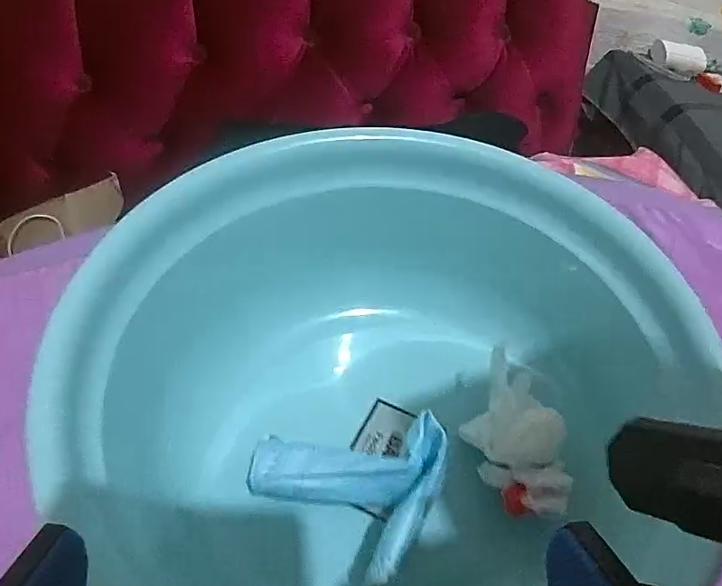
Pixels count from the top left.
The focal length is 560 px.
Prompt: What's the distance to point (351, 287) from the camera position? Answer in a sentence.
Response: By my estimate, point (351, 287) is 30.0 cm from the camera.

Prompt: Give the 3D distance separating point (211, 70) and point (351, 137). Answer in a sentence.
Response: Taking depth into account, point (211, 70) and point (351, 137) are 65.3 cm apart.

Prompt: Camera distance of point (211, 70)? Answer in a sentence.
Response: From the viewpoint of this photo, point (211, 70) is 81.8 cm away.

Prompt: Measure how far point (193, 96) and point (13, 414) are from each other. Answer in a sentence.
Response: The actual distance between point (193, 96) and point (13, 414) is close to 69.8 cm.

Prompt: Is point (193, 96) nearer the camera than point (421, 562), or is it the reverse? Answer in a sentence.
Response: The nearer to the camera, of point (193, 96) and point (421, 562), is point (421, 562).

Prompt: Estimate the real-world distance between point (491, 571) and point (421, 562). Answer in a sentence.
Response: The actual distance between point (491, 571) and point (421, 562) is close to 3.2 cm.

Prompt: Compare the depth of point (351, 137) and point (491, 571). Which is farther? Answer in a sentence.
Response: In terms of distance to the camera, between point (351, 137) and point (491, 571) the larger belongs to point (351, 137).

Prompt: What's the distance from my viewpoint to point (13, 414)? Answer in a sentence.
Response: Along the camera's viewing axis, point (13, 414) is 25.4 cm out.

